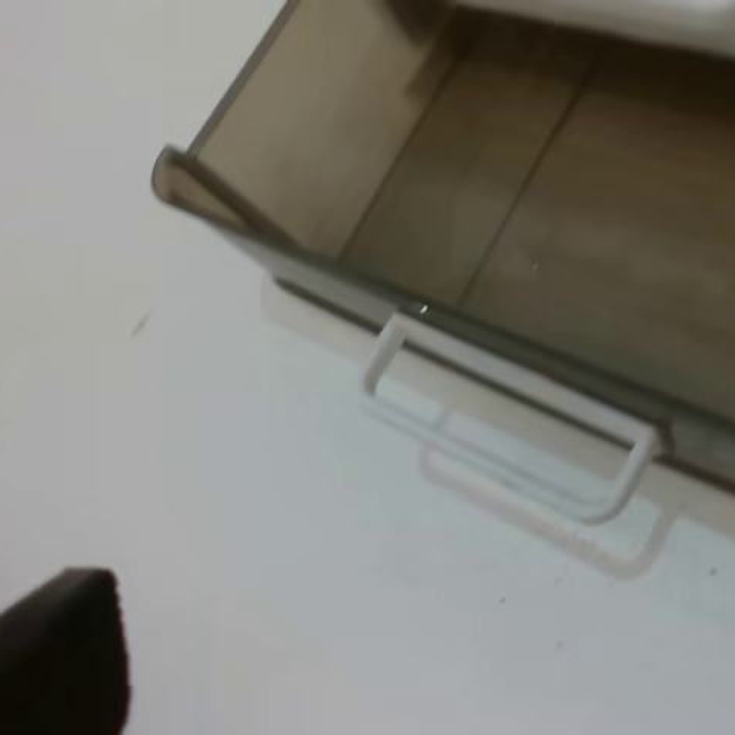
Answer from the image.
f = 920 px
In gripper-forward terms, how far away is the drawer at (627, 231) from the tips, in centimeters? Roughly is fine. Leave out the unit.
27
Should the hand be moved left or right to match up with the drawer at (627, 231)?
right
